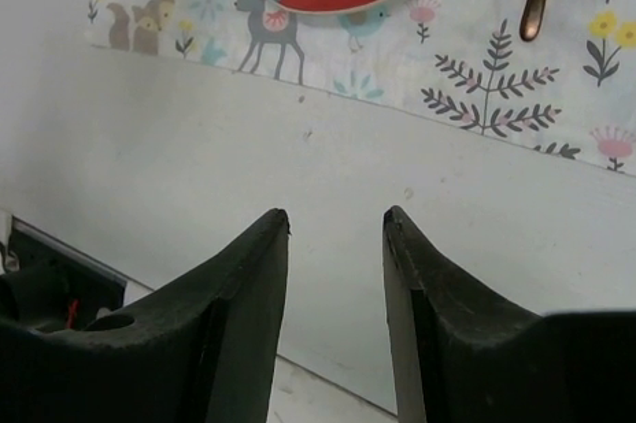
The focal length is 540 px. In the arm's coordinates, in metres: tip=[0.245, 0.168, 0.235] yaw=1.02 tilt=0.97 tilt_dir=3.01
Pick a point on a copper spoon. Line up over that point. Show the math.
Copper spoon: at (535, 8)
Going straight down, the gripper lands at: (524, 171)
Error right in the image: about 0.010 m
Error up in the image: about 0.095 m
Image right, in the arm's axes = (cos(yaw), sin(yaw)) = (cos(1.02), sin(1.02)) = (0.523, 0.852)
Image up, in the arm's axes = (-sin(yaw), cos(yaw)) = (-0.852, 0.523)
Move = error right * image right + error up * image up = 0.010 * (0.523, 0.852) + 0.095 * (-0.852, 0.523) = (-0.076, 0.058) m
New position = tip + move = (0.245, 0.168) + (-0.076, 0.058) = (0.169, 0.226) m
Distance to move = sqrt((-0.076)^2 + 0.058^2) = 0.096 m
Already lined up (within 0.02 m)? 0.096 >= 0.02, so no
